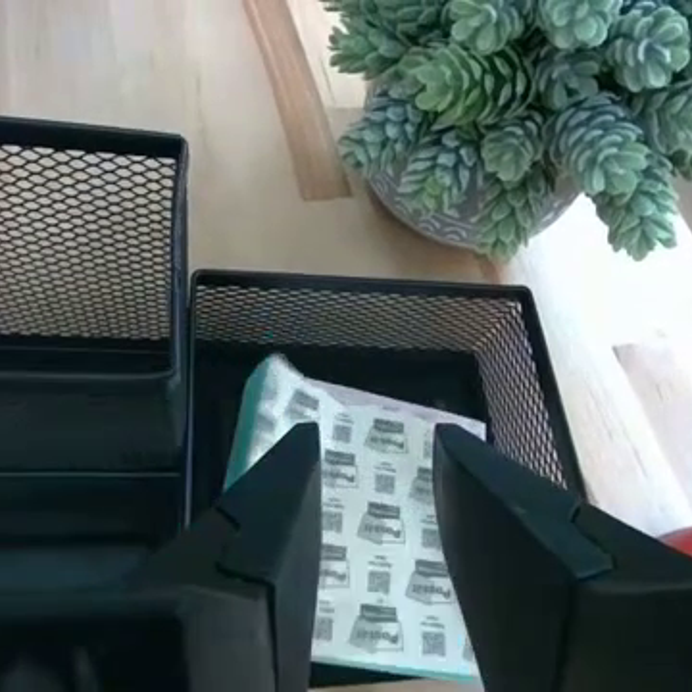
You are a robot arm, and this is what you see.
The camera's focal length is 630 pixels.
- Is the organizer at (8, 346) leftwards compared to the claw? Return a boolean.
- true
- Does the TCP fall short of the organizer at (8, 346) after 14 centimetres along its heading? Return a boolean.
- false
